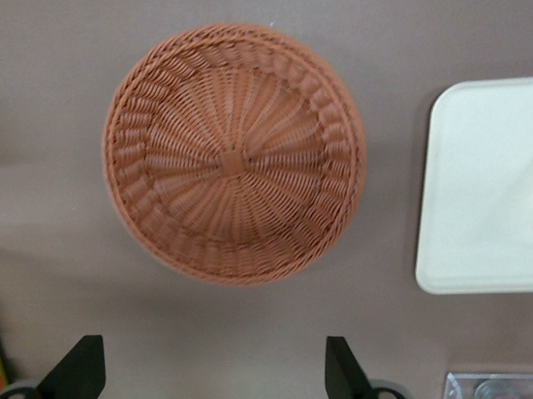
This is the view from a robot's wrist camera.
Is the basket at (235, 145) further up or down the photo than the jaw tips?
Up.

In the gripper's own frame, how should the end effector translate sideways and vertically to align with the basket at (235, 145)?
Right 0.1 inches / up 3.7 inches.

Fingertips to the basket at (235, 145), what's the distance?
12.5 inches.

